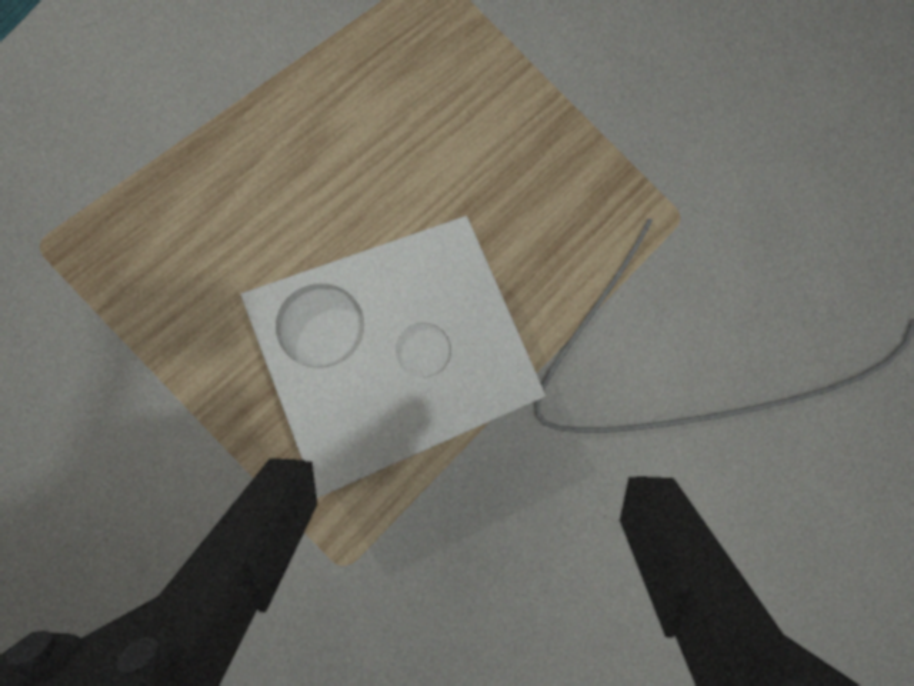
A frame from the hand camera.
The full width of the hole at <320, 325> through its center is 1.8 in.
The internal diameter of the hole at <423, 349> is 1.2 in.
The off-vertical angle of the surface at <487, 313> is 90 deg.
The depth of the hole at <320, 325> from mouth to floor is 0.4 in.
